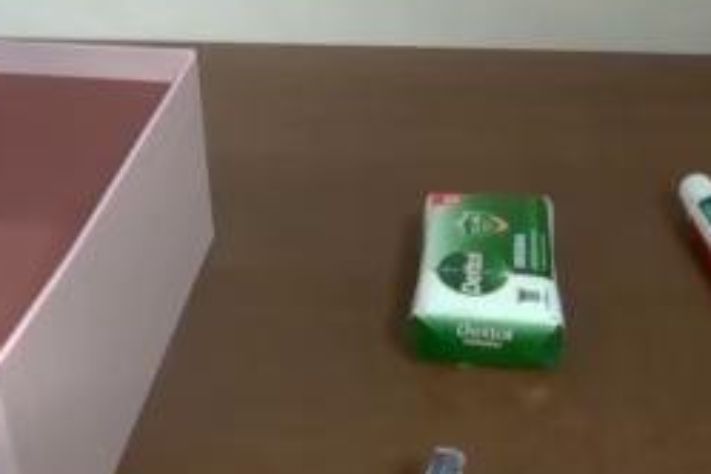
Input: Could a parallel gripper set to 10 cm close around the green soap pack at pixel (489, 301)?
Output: yes
